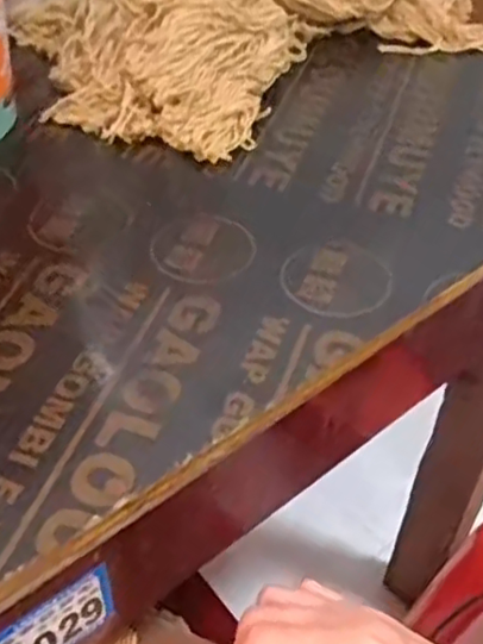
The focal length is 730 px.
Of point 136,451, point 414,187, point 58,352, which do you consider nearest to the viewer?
point 136,451

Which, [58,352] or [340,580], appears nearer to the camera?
[58,352]

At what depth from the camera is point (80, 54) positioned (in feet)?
1.775

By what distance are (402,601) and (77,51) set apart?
0.970 meters

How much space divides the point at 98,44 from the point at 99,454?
1.079 ft

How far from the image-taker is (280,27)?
57.4 centimetres

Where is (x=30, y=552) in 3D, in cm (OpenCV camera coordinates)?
(-8.8, 9.6, 29.9)

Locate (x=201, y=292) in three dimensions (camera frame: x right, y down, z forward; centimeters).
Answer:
(-2.2, -1.7, 40.9)

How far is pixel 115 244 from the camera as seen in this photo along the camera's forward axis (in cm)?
43.6

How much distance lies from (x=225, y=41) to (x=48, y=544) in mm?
375

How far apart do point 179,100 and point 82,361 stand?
0.723ft

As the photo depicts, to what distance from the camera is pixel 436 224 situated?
46.4 centimetres

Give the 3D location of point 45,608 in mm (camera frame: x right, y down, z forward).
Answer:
(-88, 129, 322)

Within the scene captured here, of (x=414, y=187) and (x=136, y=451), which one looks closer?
(x=136, y=451)

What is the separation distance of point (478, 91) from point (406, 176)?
0.432 feet

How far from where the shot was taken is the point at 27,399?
14.01 inches

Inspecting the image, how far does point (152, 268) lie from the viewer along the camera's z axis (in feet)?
1.388

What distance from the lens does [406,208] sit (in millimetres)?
470

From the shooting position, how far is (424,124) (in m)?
0.544

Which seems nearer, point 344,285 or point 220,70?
point 344,285

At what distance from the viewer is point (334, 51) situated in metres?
0.604

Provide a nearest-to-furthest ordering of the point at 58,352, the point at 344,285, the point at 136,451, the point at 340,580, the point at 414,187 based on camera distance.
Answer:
1. the point at 136,451
2. the point at 58,352
3. the point at 344,285
4. the point at 414,187
5. the point at 340,580

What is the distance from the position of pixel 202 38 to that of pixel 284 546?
35.84 inches
